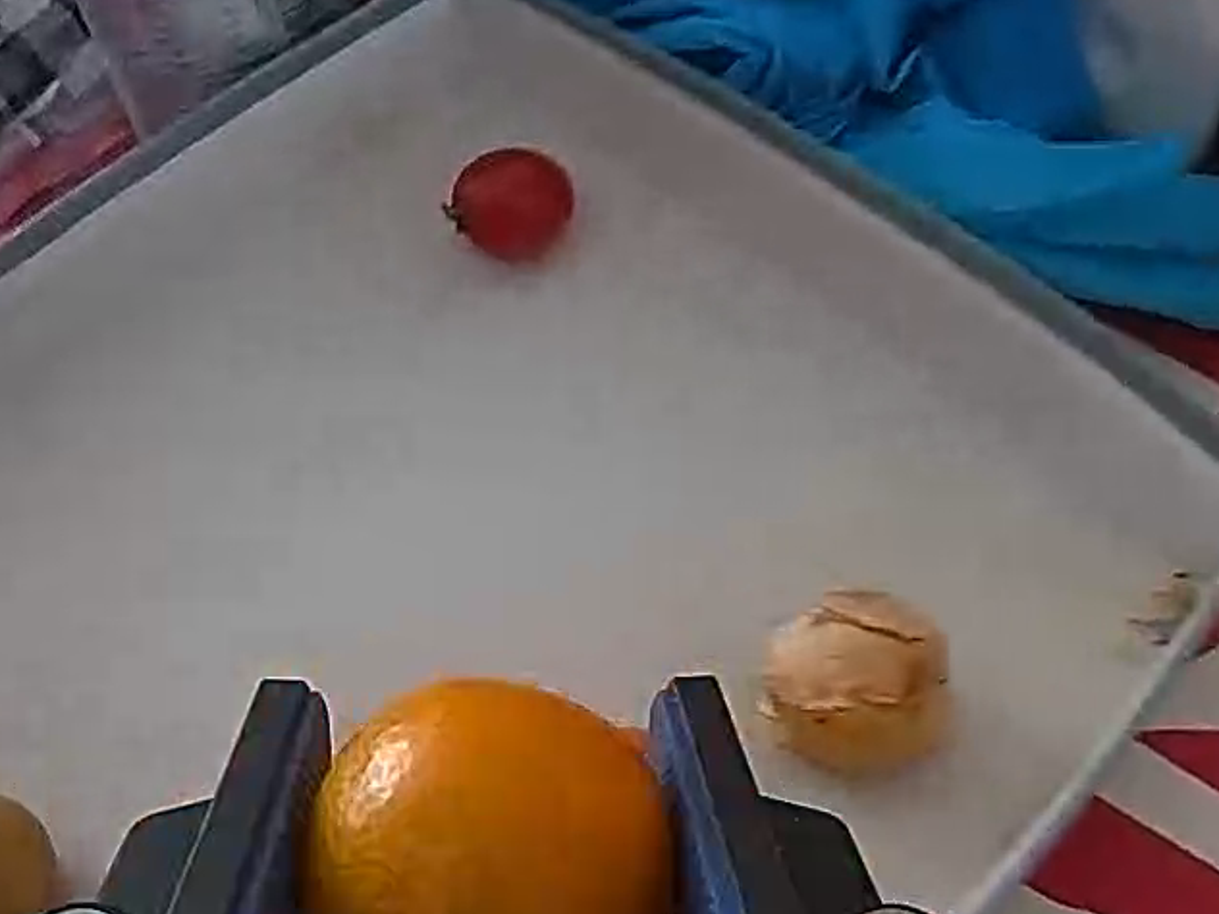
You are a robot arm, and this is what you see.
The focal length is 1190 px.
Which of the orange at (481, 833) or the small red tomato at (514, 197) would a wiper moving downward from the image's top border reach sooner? the small red tomato
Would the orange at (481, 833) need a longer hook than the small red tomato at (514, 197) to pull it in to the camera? no
